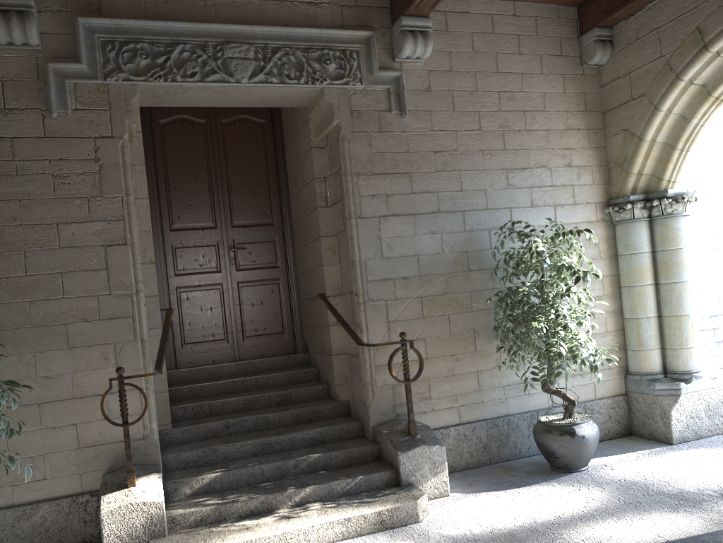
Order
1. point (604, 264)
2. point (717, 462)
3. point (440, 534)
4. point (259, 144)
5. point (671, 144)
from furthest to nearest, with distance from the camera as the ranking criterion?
1. point (259, 144)
2. point (604, 264)
3. point (671, 144)
4. point (717, 462)
5. point (440, 534)

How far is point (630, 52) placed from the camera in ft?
14.1

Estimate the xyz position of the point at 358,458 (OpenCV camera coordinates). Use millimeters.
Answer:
(-19, 956, 3793)

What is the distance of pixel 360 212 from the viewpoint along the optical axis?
3.97m

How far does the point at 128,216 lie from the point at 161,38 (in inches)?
40.9

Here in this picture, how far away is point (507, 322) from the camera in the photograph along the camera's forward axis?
12.4ft

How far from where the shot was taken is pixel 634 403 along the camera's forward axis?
4.55 meters

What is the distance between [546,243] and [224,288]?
2427 millimetres

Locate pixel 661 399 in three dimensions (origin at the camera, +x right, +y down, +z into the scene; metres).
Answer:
(2.07, 0.68, 4.31)

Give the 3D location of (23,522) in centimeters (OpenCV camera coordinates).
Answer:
(-178, 117, 329)

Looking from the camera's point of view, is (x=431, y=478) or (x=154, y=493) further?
(x=431, y=478)

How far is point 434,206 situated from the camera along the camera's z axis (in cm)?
414

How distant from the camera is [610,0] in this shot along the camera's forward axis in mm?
4261

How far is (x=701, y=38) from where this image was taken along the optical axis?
3775 millimetres

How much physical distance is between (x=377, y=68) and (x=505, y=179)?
1159 millimetres

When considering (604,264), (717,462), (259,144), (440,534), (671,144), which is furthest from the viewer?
(259,144)

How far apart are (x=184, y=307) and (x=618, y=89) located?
354 centimetres

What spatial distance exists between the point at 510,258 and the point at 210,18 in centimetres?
231

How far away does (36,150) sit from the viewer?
337 cm

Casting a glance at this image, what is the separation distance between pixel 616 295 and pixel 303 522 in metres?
2.87

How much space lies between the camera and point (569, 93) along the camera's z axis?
4520mm

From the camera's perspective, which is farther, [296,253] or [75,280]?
[296,253]

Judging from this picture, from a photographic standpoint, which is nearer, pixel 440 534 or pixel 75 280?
pixel 440 534
